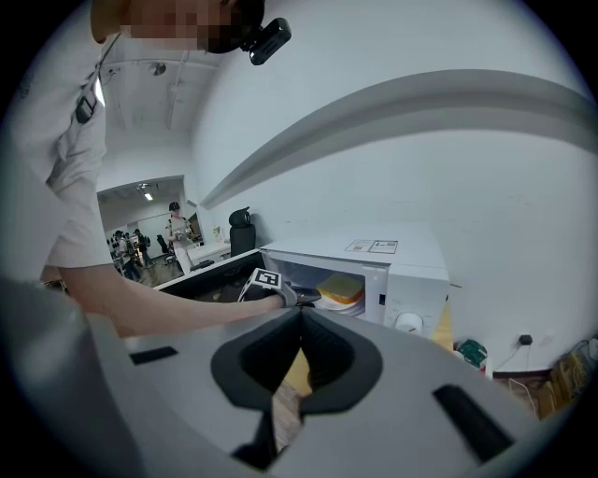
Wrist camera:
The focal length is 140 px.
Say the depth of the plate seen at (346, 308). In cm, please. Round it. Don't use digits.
thirty-seven centimetres

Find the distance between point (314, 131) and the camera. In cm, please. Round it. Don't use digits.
sixty-seven centimetres

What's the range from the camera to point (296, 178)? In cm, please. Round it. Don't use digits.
eighty-five centimetres

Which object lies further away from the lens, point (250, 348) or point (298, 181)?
point (298, 181)

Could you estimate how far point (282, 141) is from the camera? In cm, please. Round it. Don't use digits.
seventy-five centimetres

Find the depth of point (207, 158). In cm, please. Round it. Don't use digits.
one hundred fifty-one centimetres

